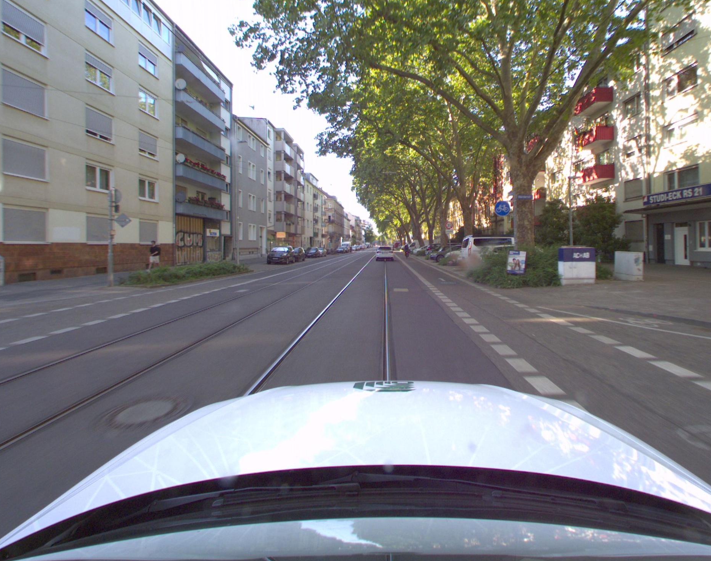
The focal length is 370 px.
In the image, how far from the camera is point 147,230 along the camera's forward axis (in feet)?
79.8

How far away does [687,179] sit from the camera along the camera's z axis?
19.4 m

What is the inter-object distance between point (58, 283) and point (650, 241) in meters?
31.8

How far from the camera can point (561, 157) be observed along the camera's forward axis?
32.9 meters

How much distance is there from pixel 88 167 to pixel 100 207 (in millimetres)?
2184

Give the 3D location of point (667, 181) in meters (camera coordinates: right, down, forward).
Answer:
(18.84, -5.83, 20.47)

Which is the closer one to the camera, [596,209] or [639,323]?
[639,323]

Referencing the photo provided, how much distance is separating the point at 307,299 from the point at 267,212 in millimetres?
39719

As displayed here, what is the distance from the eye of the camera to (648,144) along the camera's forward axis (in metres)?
21.5

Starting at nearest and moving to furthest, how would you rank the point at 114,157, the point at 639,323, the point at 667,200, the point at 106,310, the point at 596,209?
the point at 639,323 → the point at 106,310 → the point at 667,200 → the point at 114,157 → the point at 596,209

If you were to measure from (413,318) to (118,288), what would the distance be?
12.4 metres

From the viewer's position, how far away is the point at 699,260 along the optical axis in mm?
18691

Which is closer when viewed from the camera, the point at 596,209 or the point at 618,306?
the point at 618,306

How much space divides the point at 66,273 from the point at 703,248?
32194 mm

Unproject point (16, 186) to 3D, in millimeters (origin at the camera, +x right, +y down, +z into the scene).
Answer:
(-13843, -3899, 15723)

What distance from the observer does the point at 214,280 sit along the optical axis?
61.7 ft

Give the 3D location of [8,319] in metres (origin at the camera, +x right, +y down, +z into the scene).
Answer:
(-7.59, 0.79, 8.76)

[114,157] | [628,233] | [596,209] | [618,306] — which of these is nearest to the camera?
[618,306]

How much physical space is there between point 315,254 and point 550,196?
94.4 ft

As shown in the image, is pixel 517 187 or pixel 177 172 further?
pixel 177 172

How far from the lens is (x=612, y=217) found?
22930mm

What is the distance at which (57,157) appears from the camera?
1757cm

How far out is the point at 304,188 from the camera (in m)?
62.9
